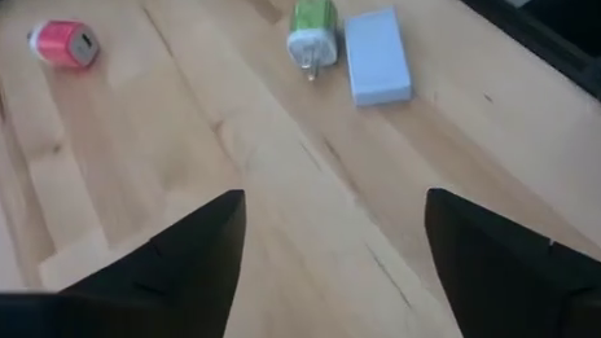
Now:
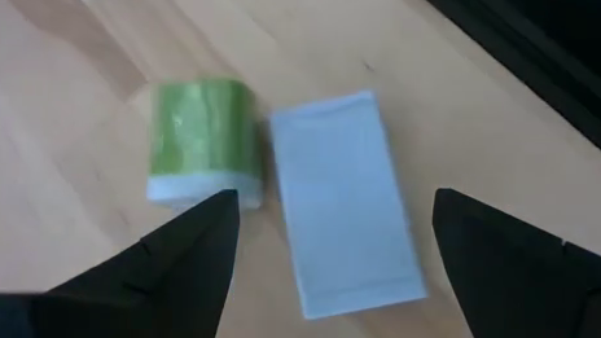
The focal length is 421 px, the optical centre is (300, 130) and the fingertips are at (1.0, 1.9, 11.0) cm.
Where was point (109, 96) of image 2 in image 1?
[265, 22]
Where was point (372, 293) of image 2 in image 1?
[384, 82]
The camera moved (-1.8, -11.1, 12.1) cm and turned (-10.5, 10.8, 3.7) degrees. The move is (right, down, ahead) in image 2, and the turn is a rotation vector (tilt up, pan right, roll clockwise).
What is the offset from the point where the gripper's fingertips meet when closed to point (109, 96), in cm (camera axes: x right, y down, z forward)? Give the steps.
Match in image 1: (265, 22)
Lens distortion: small
Corrected for the turn = (265, 22) rotated by (10.5, -10.8, -3.7) degrees = (167, -66)
Parallax in y = -66 - 96 = -162 px
Pixels from centre = -66 - 130 = -196 px
Depth = (focal length × move down - pixels from centre × move ahead) / parallax = (421 × (-11.1) - (-196) × 12.1) / (-162) = (-4673.1 - (-2371.6)) / (-162) = -2301.5 / (-162) = 14.2 cm
Right of the camera = (x - centre x) × depth / focal length = (109 - 300) × 14.2 / 421 = -6.4 cm
Down from the camera = (y - centre y) × depth / focal length = (96 - 130) × 14.2 / 421 = -1.1 cm
From the fingertips = (right, down, depth) - fingertips = (-6.4, -1.1, 14.2) - (1.0, 1.9, 11.0) = (-7.4, -3.0, 3.2) cm
If I closed now, would that point be between the fingertips? no
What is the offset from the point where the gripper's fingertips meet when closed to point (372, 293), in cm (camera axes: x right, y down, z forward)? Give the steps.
Match in image 1: (384, 82)
Lens distortion: small
Corrected for the turn = (384, 82) rotated by (10.5, -10.8, -3.7) degrees = (299, 0)
Parallax in y = 0 - 293 = -293 px
Pixels from centre = 0 - 130 = -130 px
Depth = (focal length × move down - pixels from centre × move ahead) / parallax = (421 × (-11.1) - (-130) × 12.1) / (-293) = (-4673.1 - (-1573)) / (-293) = -3100.1 / (-293) = 10.6 cm
Right of the camera = (x - centre x) × depth / focal length = (372 - 300) × 10.6 / 421 = 1.8 cm
Down from the camera = (y - centre y) × depth / focal length = (293 - 130) × 10.6 / 421 = 4.1 cm
From the fingertips = (right, down, depth) - fingertips = (1.8, 4.1, 10.6) - (1.0, 1.9, 11.0) = (0.8, 2.2, -0.4) cm
If I closed now, would that point be between the fingertips? no
